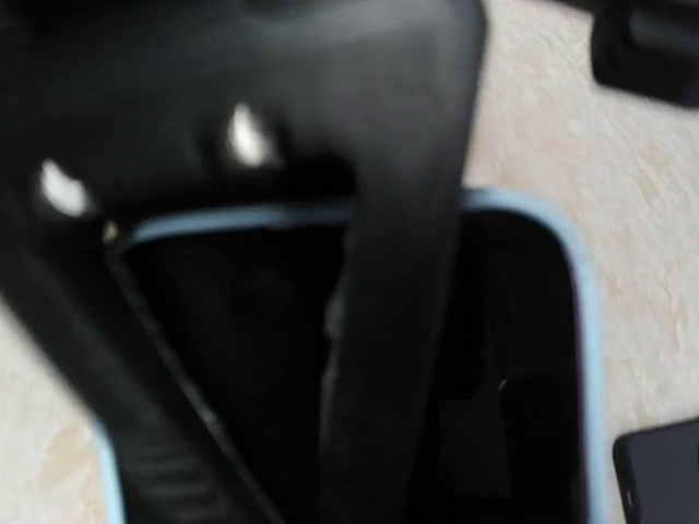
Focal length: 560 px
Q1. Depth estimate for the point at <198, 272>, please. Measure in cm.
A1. 7.5 cm

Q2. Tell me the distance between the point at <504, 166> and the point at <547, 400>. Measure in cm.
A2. 30.7 cm

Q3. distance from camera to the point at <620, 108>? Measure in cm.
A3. 45.2 cm

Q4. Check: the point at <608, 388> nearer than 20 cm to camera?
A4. no

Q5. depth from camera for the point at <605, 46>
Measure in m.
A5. 0.076 m

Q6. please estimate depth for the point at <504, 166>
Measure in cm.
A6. 35.5 cm

